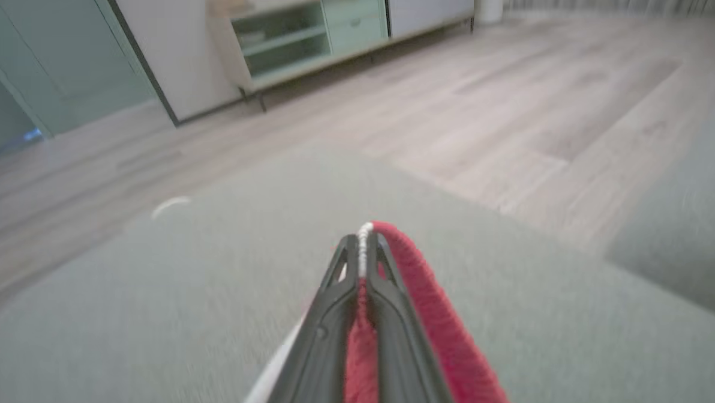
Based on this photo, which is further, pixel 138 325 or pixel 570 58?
pixel 570 58

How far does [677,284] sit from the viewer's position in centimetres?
27.6

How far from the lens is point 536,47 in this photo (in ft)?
6.36

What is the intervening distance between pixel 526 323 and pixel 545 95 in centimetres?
148.1

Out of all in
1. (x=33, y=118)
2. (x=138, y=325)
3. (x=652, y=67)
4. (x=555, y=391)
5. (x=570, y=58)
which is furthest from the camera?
(x=33, y=118)

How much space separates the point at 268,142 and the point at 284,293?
52.58 inches

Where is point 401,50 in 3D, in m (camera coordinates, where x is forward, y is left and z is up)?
(2.420, -0.351, 1.202)

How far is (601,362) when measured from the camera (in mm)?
153

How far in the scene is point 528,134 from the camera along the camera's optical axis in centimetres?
109.7

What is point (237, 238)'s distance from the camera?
300mm

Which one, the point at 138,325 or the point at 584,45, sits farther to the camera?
the point at 584,45

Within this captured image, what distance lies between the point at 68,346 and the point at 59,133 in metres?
2.90

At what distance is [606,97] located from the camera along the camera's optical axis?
1.23 m

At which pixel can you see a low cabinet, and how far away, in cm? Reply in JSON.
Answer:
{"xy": [299, 34], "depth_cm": 178.6}

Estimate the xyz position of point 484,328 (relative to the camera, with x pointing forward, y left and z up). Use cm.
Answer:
(17.8, -7.9, -7.9)

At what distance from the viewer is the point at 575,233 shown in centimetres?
70.3

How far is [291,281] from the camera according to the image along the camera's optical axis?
237 millimetres

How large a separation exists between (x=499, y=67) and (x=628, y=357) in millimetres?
1914
